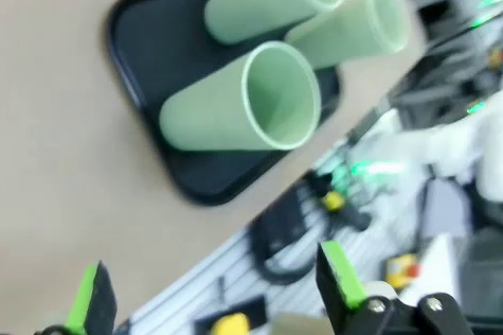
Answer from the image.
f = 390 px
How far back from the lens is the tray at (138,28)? It's about 419mm away.
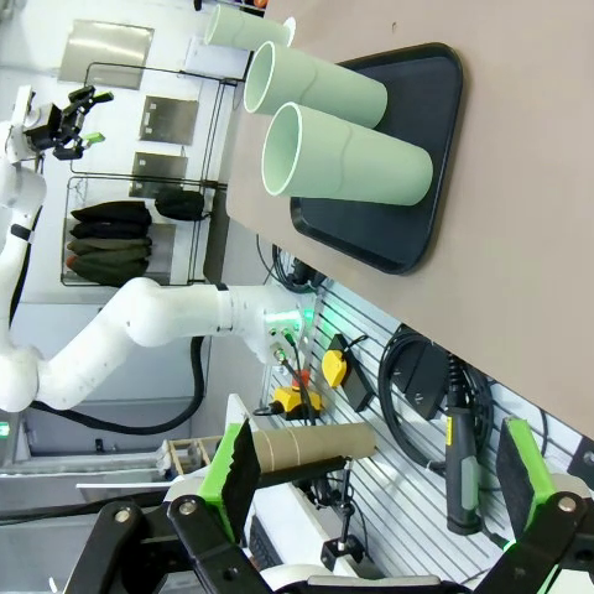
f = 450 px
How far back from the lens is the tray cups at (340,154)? It's about 379mm away.
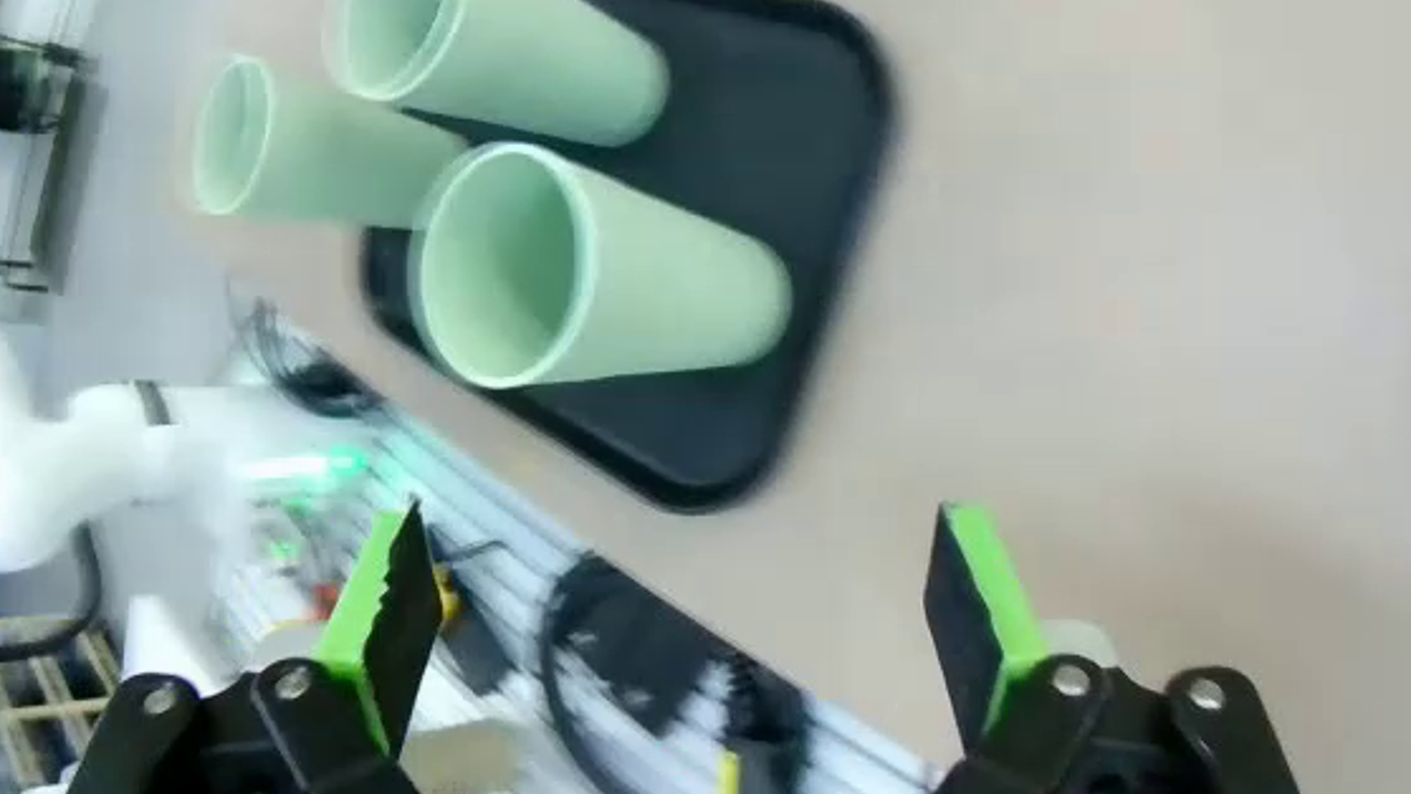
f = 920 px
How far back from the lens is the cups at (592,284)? It's about 299mm away.
